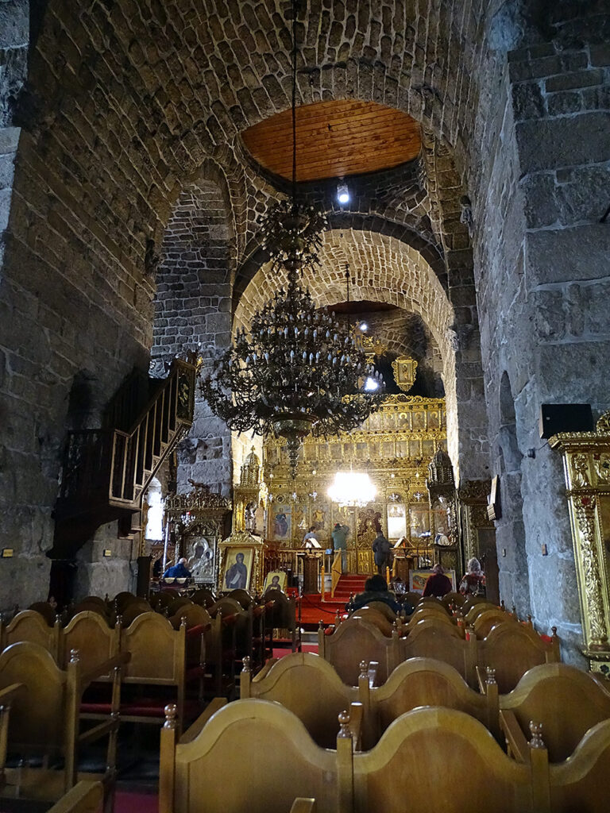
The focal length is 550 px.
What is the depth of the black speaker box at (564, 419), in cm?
391.2
